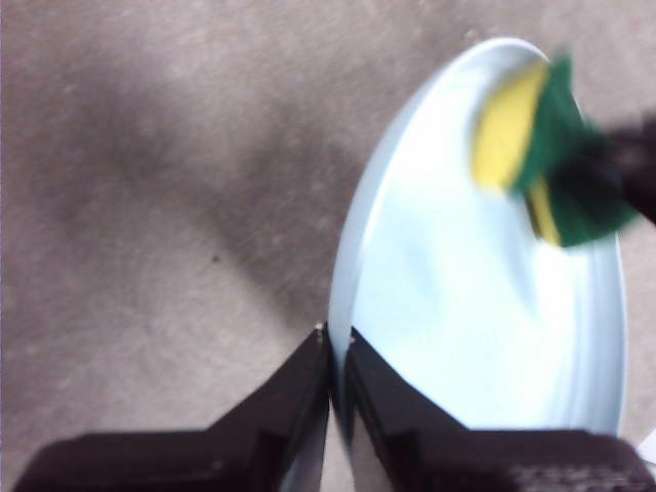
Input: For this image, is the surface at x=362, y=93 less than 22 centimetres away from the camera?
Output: no
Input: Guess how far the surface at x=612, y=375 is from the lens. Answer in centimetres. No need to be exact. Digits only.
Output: 22
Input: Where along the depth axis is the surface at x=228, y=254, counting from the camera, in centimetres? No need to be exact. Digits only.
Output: 25
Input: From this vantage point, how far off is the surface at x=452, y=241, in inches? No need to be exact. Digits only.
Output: 7
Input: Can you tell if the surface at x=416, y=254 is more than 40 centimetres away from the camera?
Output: no
